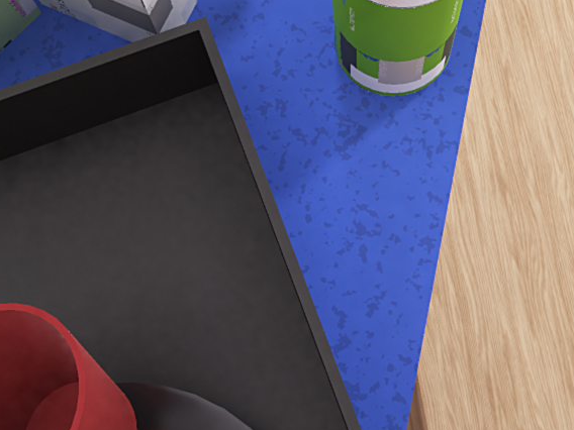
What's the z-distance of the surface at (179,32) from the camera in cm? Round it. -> 51 cm
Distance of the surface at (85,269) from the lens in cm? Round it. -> 56 cm
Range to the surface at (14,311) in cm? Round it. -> 46 cm
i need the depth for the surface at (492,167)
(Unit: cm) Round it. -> 141 cm
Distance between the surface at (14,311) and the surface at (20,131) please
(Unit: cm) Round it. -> 13 cm
